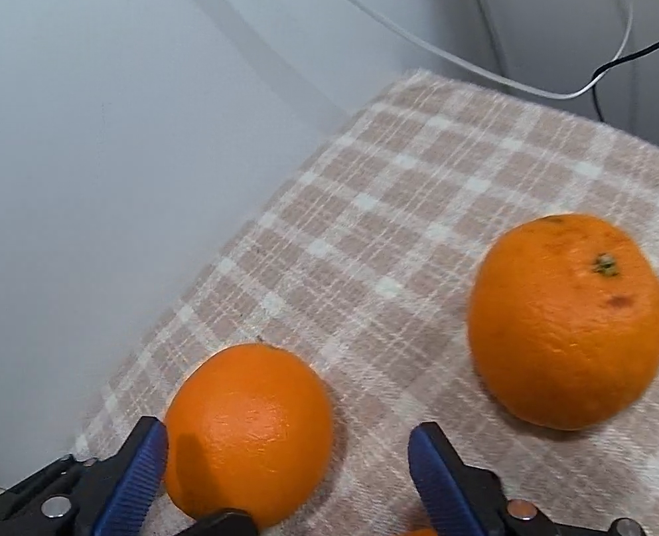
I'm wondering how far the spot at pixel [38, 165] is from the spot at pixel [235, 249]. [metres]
The distance from the spot at pixel [235, 249] to the spot at pixel [38, 165] is 0.134 metres.
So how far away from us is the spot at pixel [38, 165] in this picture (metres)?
From the viewpoint of this photo, the spot at pixel [38, 165] is 0.173 metres away.
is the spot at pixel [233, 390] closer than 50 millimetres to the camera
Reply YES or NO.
NO.
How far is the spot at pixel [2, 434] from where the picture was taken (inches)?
Looking through the camera, the spot at pixel [2, 434] is about 7.9 inches away.
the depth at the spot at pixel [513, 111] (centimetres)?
Measured from the camera, the spot at pixel [513, 111] is 22.8 centimetres away.
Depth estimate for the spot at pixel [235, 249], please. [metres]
The spot at pixel [235, 249] lies at roughly 0.257 metres from the camera.
